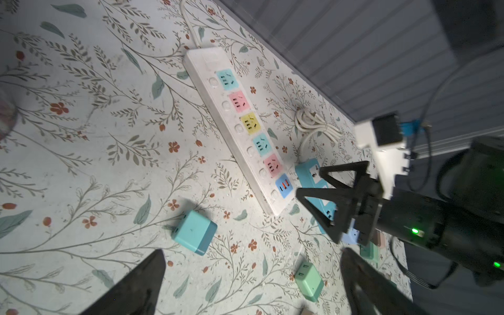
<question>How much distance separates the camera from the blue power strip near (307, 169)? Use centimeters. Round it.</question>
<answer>Depth: 38 centimeters.</answer>
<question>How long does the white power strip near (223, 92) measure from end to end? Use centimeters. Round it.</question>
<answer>30 centimeters end to end.</answer>
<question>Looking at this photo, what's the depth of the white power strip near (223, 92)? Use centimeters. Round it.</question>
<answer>Maybe 31 centimeters.</answer>
